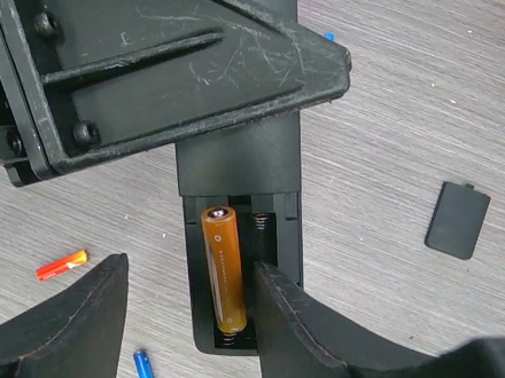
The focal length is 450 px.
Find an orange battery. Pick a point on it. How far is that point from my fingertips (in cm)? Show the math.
Where the fingertips would meet: at (188, 270), depth ≈ 14.9 cm
Orange battery: at (219, 219), depth ≈ 13.1 cm
Ahead = object depth − fingertip depth = 13.1 − 14.9 = -1.8 cm
Right of the fingertips ≈ 0.9 cm
Down from the fingertips ≈ -1.7 cm
Distance = √(ahead² + right² + down²) = √((-1.8)² + 0.9² + (-1.7)²) = 2.6 cm
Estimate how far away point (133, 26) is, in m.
0.120
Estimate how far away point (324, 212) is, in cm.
36.6
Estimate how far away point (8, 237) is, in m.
0.369
